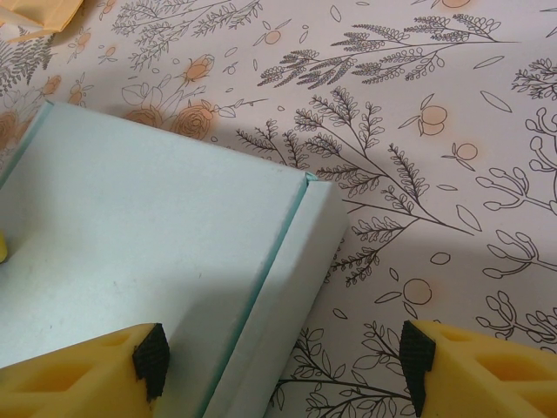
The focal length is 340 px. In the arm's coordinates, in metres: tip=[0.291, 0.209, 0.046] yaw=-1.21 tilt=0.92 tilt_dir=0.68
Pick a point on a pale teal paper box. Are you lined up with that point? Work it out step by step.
Pale teal paper box: at (134, 224)
Spot straight below the gripper: (292, 339)
Offset right in the picture ≈ -0.052 m
Offset up in the picture ≈ 0.039 m
Picture right, in the arm's axes = (cos(yaw), sin(yaw)) = (cos(-1.21), sin(-1.21)) = (0.353, -0.936)
Picture up, in the arm's axes = (-sin(yaw), cos(yaw)) = (0.936, 0.353)
Move = offset right * picture right + offset up * picture up = -0.052 * (0.353, -0.936) + 0.039 * (0.936, 0.353) = (0.018, 0.062) m
New position = tip + move = (0.291, 0.209) + (0.018, 0.062) = (0.309, 0.271) m
Length of the move = sqrt(0.018^2 + 0.062^2) = 0.065 m
Lined up (within 0.02 m)? 0.065 >= 0.02, so no
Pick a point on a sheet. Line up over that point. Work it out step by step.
Sheet: at (416, 104)
Spot straight below the gripper: (292, 339)
Offset right in the picture ≈ 0.047 m
Offset up in the picture ≈ 0.089 m
Picture right, in the arm's axes = (cos(yaw), sin(yaw)) = (cos(-1.21), sin(-1.21)) = (0.353, -0.936)
Picture up, in the arm's axes = (-sin(yaw), cos(yaw)) = (0.936, 0.353)
Move = offset right * picture right + offset up * picture up = 0.047 * (0.353, -0.936) + 0.089 * (0.936, 0.353) = (0.100, -0.013) m
New position = tip + move = (0.291, 0.209) + (0.100, -0.013) = (0.391, 0.196) m
Length of the move = sqrt(0.100^2 + (-0.013)^2) = 0.101 m
Lined up before the move (within 0.02 m)? 0.101 >= 0.02, so no
